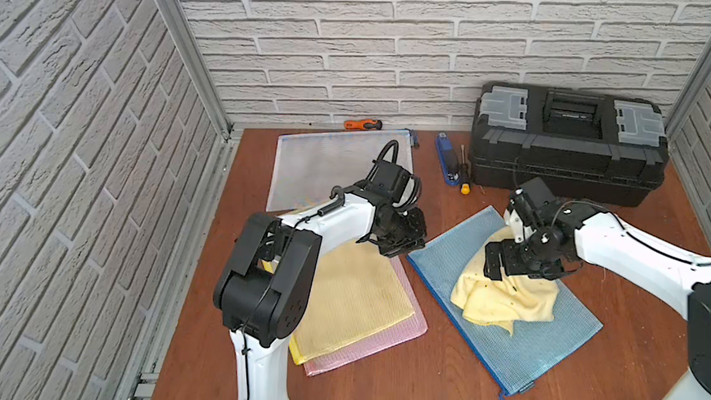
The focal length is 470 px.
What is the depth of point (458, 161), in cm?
109.4
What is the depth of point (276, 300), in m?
0.524
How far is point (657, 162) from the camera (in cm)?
95.1
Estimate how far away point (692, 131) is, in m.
1.182
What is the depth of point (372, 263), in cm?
97.5
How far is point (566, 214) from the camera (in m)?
0.664
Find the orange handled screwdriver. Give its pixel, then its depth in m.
(364, 124), 1.231 m
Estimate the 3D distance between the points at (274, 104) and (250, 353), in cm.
79.5
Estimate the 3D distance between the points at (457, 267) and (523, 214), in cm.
27.0
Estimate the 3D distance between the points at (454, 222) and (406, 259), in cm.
14.4
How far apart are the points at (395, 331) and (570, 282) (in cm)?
36.7
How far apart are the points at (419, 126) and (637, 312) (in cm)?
68.0
